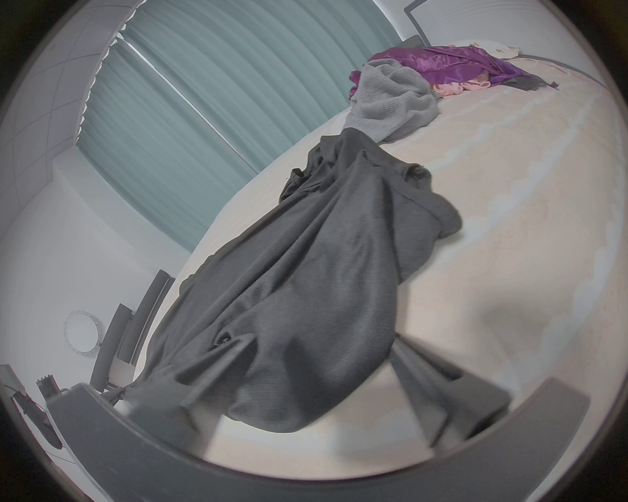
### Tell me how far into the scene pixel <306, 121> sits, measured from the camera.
1153 mm

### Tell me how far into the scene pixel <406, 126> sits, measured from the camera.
178 mm

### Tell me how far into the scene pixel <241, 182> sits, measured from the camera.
1504 mm

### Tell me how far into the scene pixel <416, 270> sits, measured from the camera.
91 mm

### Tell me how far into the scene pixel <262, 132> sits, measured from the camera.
1198 mm

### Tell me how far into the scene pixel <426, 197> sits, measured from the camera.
101 mm

